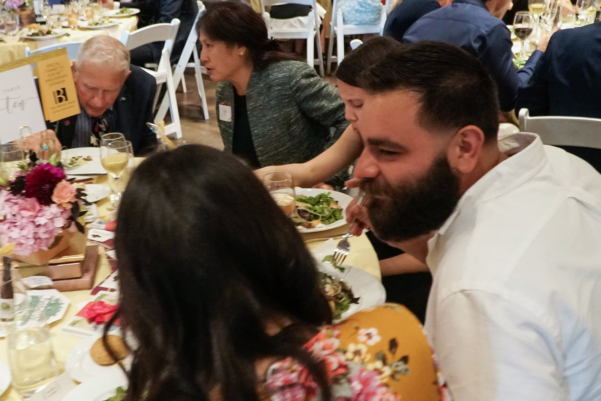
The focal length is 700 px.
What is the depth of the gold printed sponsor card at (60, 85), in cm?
243.4
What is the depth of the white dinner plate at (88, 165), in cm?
252.9
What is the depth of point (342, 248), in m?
1.780
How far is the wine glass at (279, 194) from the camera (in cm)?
196.7
